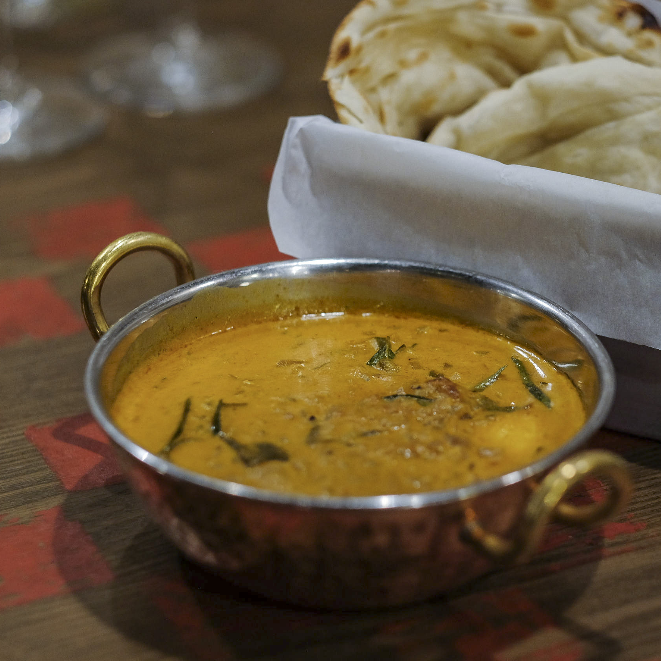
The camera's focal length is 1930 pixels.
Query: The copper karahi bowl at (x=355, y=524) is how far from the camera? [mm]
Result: 492 millimetres from the camera.
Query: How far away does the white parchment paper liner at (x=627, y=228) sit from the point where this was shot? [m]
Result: That's 0.577 metres.
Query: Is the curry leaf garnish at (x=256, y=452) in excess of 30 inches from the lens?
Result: no
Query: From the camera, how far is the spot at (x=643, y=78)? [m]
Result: 0.648 metres from the camera.
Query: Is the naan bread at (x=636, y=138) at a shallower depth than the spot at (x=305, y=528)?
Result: no
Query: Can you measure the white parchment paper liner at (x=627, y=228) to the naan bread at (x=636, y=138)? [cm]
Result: That's roughly 7.3 centimetres.
